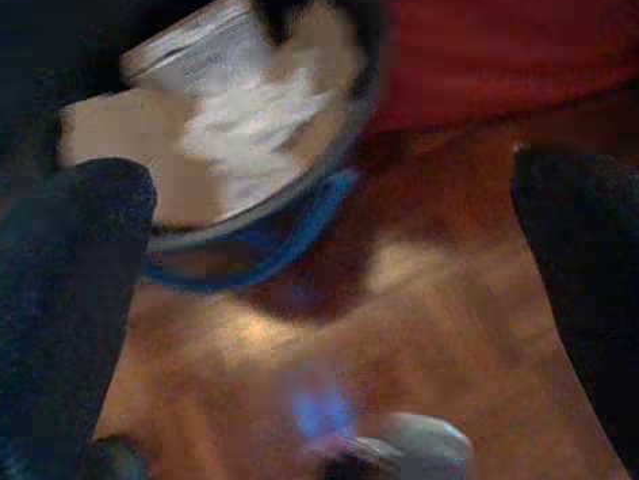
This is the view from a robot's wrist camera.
How far does the camera sit from the bin at (23,4) in m? 0.374
How far is it from the spot at (213,350) over to the bin at (23,4) in m? 0.380
From the camera, how far is the spot at (356,338) in m? 0.604
How far from the camera would you say the spot at (108,265) is in m? 0.082
how far away is the spot at (213,350) from the camera in this shot
In m, please. 0.613
How far does the spot at (69,430) lie from the point of view of this shot in m? 0.072
How far back from the lens is the spot at (117,197) in m? 0.085
What is the true 3D distance from the spot at (108,265) to the spot at (69,430) in m? 0.023
